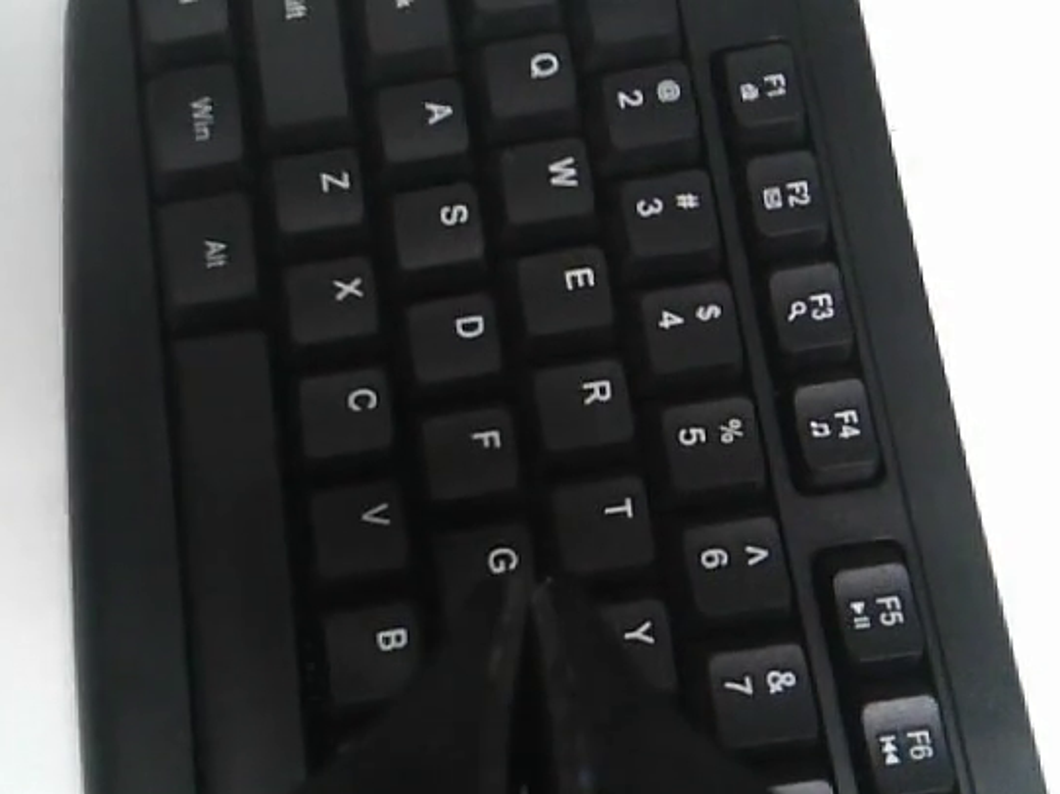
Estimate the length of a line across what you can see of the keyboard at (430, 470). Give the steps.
Real size ≈ 14.3 cm
Opposite edges: (73, 470), (964, 470)
Size in pixels = 964 − 73 = 891 px
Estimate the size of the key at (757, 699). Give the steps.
Real size ≈ 1.5 cm
Opposite edges: (715, 705), (814, 692)
Size in pixels = √((814 − 715)² + (705 − 692)²) = 100 px
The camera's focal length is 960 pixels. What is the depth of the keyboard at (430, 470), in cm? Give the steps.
Distance = focal length × real size / size in pixels = 960 × 14.3 / 891 = 15.4 cm
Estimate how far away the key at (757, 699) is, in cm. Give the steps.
Distance = focal length × real size / size in pixels = 960 × 1.5 / 100 = 14.4 cm
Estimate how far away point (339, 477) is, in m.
0.154
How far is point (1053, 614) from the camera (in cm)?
16.4
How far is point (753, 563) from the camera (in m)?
0.145
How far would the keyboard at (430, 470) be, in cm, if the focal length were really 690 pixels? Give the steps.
Distance = focal length × real size / size in pixels = 690 × 14.3 / 891 = 11.1 cm
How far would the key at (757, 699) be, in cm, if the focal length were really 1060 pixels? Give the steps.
Distance = focal length × real size / size in pixels = 1060 × 1.5 / 100 = 15.9 cm
